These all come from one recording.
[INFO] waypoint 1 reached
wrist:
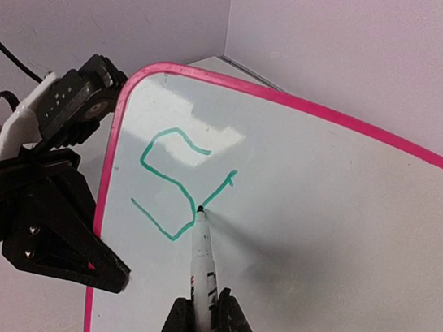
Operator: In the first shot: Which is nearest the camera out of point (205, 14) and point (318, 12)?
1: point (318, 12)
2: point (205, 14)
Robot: 1
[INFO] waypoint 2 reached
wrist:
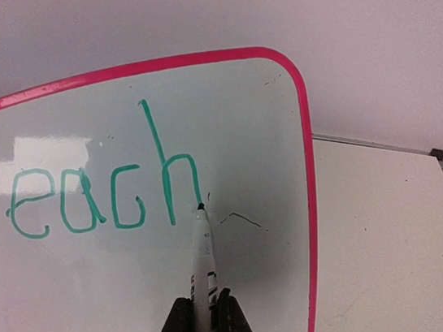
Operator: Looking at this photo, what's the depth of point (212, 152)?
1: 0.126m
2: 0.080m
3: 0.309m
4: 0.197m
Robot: 1
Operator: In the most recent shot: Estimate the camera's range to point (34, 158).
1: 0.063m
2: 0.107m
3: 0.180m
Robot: 2
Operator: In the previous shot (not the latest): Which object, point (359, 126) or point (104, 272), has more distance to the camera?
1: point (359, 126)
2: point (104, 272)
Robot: 2
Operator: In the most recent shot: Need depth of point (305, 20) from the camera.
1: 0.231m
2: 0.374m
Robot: 2
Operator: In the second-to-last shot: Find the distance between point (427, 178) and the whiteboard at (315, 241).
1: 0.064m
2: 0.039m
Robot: 1
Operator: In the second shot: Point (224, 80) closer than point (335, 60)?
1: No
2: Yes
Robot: 2
